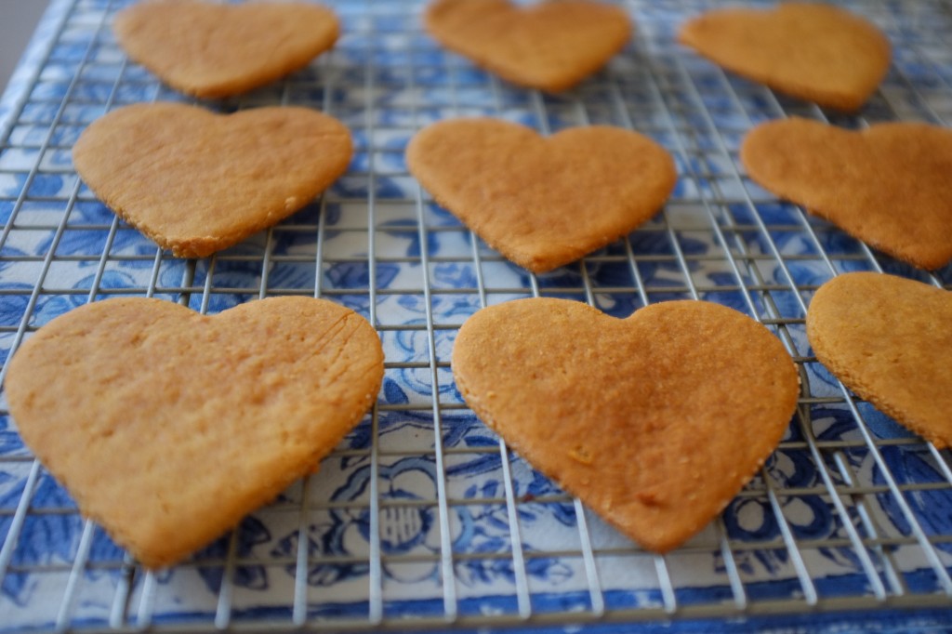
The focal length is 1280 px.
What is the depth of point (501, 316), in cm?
28.5
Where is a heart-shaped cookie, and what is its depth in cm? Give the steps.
Pixel: (632, 403)
Edge pixels: (452, 361), (778, 438)
Size in pixels = √((778 - 452)² + (438 - 361)²) = 335 px
Physical size ≈ 7.1 cm
Depth = focal length × physical size / size in pixels = 1280 × 7.1 / 335 = 27.1 cm
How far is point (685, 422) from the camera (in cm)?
26.7
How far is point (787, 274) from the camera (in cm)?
31.2
